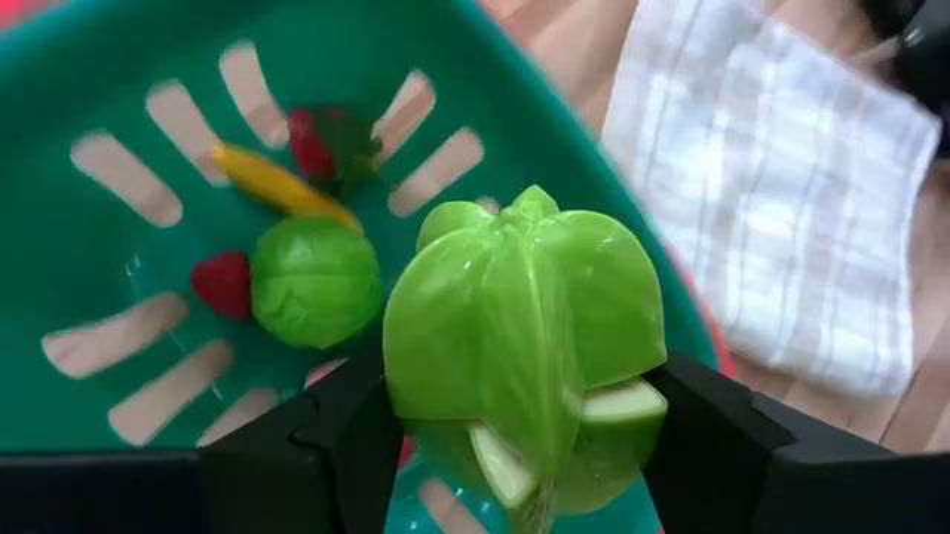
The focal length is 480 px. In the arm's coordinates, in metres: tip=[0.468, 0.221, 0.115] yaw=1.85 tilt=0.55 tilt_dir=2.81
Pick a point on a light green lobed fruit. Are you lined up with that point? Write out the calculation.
Light green lobed fruit: at (518, 341)
Spot straight below the gripper: (522, 355)
Offset right in the image ≈ -0.015 m
Offset up in the image ≈ 0.005 m
Image right, in the arm's axes = (cos(yaw), sin(yaw)) = (cos(1.85), sin(1.85)) = (-0.276, 0.961)
Image up, in the arm's axes = (-sin(yaw), cos(yaw)) = (-0.961, -0.276)
Move = offset right × image right + offset up × image up = -0.015 × (-0.276, 0.961) + 0.005 × (-0.961, -0.276) = (-0.001, -0.016) m
New position = tip + move = (0.468, 0.221) + (-0.001, -0.016) = (0.467, 0.205) m
Distance to move = √((-0.001)² + (-0.016)²) = 0.016 m
Lined up (within 0.02 m)? 0.016 < 0.02, so yes
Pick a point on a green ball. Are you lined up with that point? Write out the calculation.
Green ball: at (316, 282)
Spot straight below the gripper: (522, 355)
Offset right in the image ≈ -0.044 m
Offset up in the image ≈ 0.022 m
Image right, in the arm's axes = (cos(yaw), sin(yaw)) = (cos(1.85), sin(1.85)) = (-0.276, 0.961)
Image up, in the arm's axes = (-sin(yaw), cos(yaw)) = (-0.961, -0.276)
Move = offset right × image right + offset up × image up = -0.044 × (-0.276, 0.961) + 0.022 × (-0.961, -0.276) = (-0.009, -0.048) m
New position = tip + move = (0.468, 0.221) + (-0.009, -0.048) = (0.459, 0.173) m
Distance to move = √((-0.009)² + (-0.048)²) = 0.049 m
Lined up (within 0.02 m)? 0.049 ≥ 0.02, so no
